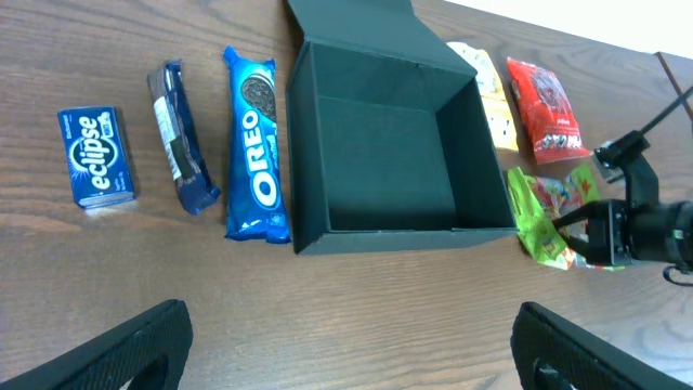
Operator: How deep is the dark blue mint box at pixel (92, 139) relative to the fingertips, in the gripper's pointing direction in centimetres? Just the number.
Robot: 19.1
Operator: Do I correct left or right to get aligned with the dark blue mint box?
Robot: left
